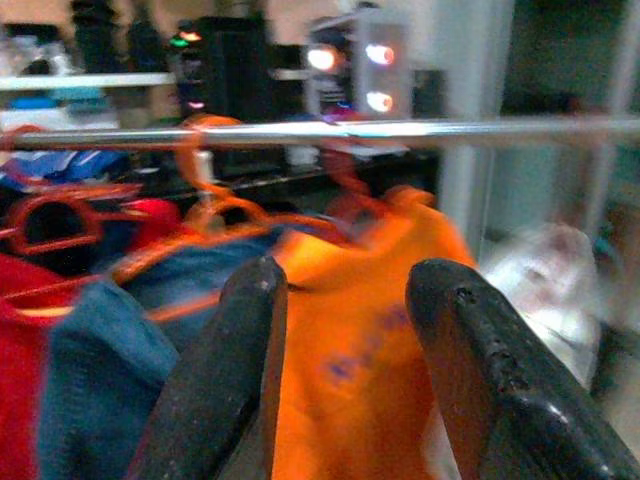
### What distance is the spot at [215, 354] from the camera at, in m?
About 0.064 meters

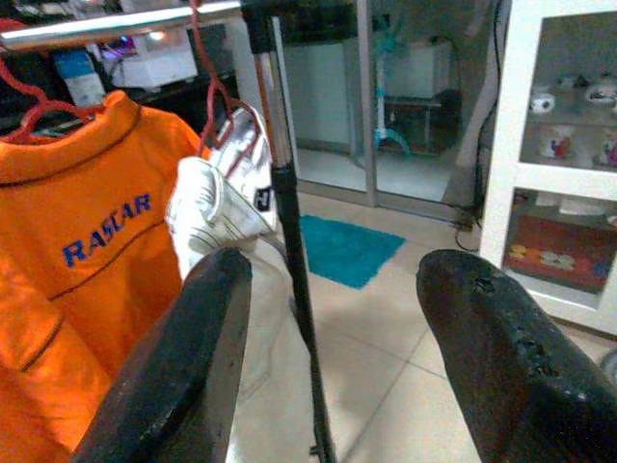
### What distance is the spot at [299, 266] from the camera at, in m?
About 0.520 meters

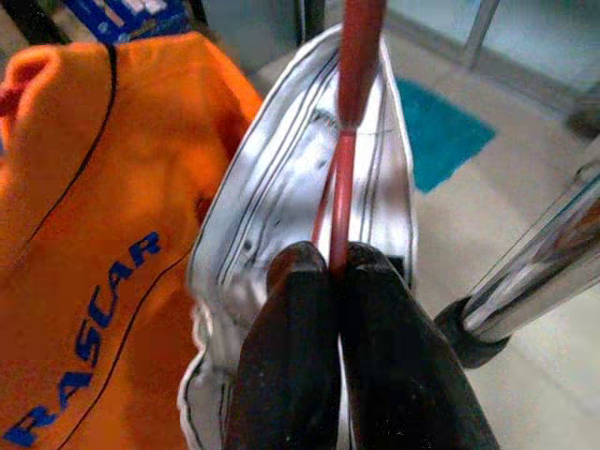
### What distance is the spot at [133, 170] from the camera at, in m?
About 0.226 meters

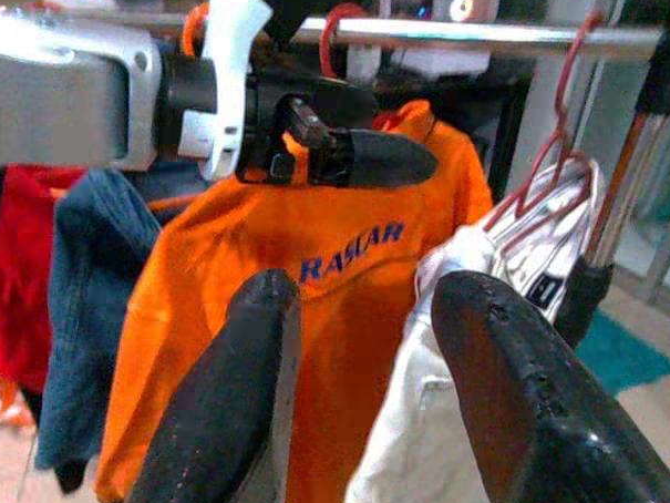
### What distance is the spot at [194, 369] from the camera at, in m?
About 0.073 meters

